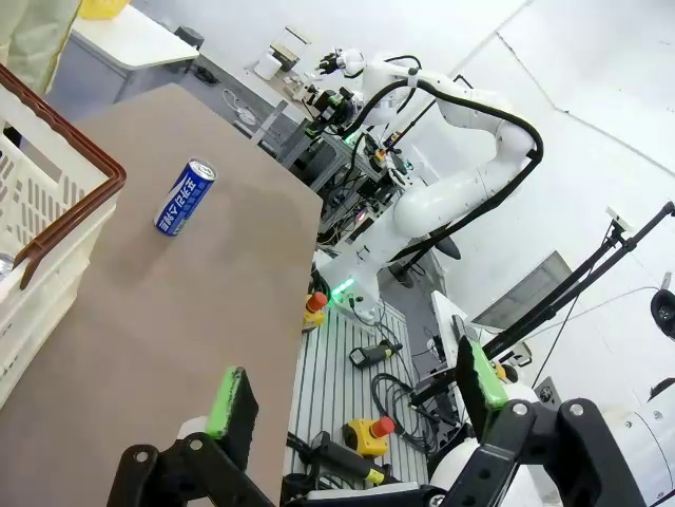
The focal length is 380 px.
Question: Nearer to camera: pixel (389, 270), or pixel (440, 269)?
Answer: pixel (389, 270)

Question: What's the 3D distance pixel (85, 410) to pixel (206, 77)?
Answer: 4.21 metres

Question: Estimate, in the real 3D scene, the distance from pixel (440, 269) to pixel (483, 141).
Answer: 1.60 metres

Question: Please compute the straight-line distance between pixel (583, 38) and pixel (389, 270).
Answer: 3.75 metres

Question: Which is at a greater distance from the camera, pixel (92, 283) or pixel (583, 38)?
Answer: pixel (583, 38)

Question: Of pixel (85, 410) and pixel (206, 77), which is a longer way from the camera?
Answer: pixel (206, 77)

